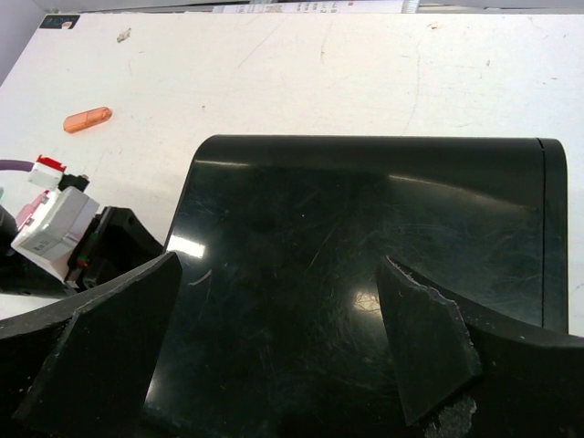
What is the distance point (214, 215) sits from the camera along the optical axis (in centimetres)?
19.4

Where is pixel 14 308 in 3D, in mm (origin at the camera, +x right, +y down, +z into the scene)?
(-375, 114, 476)

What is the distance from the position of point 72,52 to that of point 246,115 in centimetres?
43.0

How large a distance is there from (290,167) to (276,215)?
2.8cm

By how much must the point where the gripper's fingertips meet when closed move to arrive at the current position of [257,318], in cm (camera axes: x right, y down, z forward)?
(-1.0, 2.7, 1.7)

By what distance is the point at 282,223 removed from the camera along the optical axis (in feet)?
0.588

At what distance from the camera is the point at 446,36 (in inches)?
15.85

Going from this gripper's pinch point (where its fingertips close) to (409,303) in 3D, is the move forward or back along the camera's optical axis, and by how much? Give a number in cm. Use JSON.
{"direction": "back", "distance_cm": 3.8}

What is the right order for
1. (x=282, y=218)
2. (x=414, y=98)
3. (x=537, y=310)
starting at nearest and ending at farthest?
(x=537, y=310) < (x=282, y=218) < (x=414, y=98)

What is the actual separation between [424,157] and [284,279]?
0.291 ft

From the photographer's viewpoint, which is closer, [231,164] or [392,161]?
[392,161]

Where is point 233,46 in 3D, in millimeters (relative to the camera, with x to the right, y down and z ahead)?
(-86, -258, 514)

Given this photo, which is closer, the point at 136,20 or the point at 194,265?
the point at 194,265

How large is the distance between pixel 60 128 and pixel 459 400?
2.241ft

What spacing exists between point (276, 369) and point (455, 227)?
3.86 inches

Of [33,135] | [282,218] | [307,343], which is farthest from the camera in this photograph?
[33,135]

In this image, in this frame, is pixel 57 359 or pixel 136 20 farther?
pixel 136 20

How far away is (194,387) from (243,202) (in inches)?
3.67

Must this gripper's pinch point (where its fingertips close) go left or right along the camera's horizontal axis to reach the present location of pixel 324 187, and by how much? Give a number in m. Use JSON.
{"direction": "right", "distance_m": 0.022}

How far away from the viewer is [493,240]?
14.4cm

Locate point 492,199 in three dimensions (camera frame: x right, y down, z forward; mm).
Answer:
(85, -11, 150)

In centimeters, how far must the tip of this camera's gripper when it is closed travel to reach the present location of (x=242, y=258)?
3.5

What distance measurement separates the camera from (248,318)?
0.168 m

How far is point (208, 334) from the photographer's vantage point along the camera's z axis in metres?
0.172

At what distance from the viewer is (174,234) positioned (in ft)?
0.651

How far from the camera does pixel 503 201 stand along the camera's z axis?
149 millimetres

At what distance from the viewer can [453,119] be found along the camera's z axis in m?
0.364
